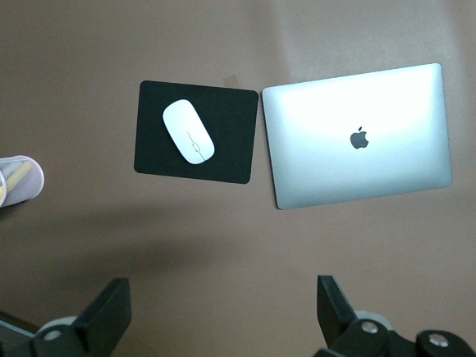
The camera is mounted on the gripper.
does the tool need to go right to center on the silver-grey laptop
yep
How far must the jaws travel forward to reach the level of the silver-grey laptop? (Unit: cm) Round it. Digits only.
39
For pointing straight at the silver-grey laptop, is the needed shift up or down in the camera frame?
up
